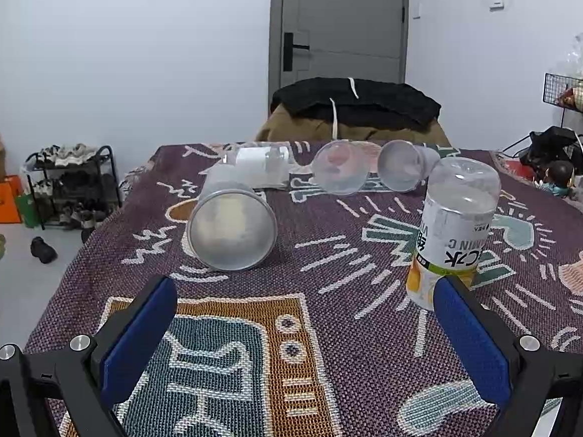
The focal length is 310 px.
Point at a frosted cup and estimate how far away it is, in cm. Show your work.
Position in the image: (232, 228)
Endpoints: (196, 206), (276, 239)
Size in the image = sqrt((276 - 196)^2 + (239 - 206)^2) = 87 px
True size ≈ 8.5 cm
Distance from the camera = focal length * true size / size in the image = 310 * 8.5 / 87 = 30.3 cm
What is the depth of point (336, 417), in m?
0.16
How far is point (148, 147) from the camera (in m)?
1.76
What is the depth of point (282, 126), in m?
0.83
